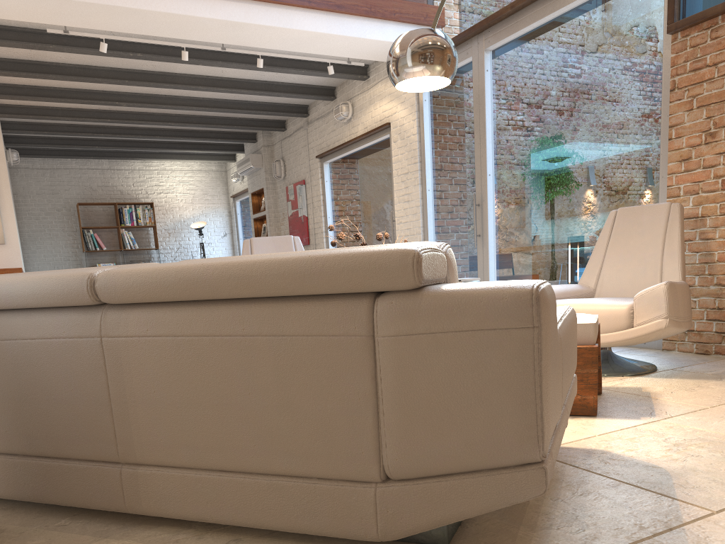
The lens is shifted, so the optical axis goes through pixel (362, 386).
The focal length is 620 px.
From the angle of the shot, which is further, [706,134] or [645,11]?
[645,11]

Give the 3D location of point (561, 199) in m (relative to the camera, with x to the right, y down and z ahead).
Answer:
(1.64, -1.55, 5.09)

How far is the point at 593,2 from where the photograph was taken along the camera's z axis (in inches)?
179

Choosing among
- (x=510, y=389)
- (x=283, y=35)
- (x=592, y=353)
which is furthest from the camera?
(x=283, y=35)

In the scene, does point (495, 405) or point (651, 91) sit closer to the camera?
point (495, 405)

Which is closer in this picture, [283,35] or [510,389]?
[510,389]

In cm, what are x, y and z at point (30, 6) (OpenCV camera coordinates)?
(-259, -297, 482)

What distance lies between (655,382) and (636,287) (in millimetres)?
846

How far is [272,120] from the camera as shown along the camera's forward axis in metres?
9.49

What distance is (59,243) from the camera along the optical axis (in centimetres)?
1139

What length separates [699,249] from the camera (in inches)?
158

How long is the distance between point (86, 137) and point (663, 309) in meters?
9.66

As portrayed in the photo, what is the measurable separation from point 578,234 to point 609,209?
1.13 feet

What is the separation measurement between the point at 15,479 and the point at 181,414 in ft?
2.32

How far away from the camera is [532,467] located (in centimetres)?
130

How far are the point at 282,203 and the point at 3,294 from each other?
8861 mm

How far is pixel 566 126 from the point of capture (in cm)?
494

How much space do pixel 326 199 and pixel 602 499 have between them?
776 cm

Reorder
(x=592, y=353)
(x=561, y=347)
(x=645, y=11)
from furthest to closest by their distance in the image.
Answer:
(x=645, y=11) > (x=592, y=353) > (x=561, y=347)

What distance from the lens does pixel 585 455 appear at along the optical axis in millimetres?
2176

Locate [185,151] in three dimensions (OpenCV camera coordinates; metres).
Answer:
(-3.30, -4.37, 11.49)

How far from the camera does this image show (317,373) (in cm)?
145

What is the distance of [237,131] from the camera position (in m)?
10.1
